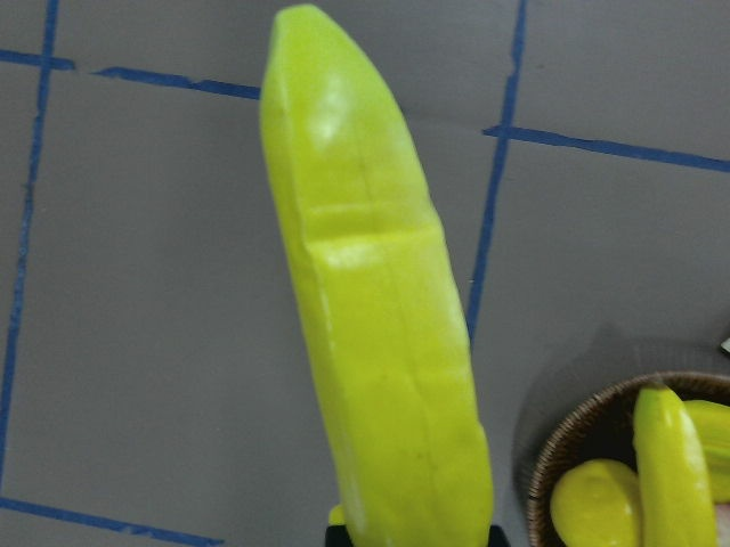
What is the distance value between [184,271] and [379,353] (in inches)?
14.91

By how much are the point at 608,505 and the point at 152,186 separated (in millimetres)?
441

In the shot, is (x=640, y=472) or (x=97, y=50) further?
(x=97, y=50)

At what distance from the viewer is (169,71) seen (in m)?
0.449

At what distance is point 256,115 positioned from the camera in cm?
44.8

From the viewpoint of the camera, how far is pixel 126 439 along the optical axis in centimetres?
47.0

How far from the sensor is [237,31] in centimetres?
44.5

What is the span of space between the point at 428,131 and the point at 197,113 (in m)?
0.197

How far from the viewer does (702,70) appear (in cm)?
42.8

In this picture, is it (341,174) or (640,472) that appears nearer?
(341,174)

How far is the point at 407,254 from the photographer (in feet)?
0.394

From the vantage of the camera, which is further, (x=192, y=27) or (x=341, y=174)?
(x=192, y=27)

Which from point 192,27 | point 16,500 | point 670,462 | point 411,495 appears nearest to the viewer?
point 411,495

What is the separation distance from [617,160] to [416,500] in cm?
40.2

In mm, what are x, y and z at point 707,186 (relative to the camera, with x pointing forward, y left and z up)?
(433, -281, 70)

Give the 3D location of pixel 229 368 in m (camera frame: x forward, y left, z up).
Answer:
(0.462, 0.120, -0.085)

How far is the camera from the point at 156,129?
17.82 inches

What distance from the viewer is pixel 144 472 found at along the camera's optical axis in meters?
0.471

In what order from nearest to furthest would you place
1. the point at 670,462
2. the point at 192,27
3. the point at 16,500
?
the point at 670,462, the point at 192,27, the point at 16,500

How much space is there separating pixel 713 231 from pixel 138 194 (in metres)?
0.486

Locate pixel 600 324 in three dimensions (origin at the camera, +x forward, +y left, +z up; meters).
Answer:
(0.443, -0.197, -0.044)

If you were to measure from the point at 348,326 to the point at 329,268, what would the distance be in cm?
1.4

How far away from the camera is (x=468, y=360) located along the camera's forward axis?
123 mm
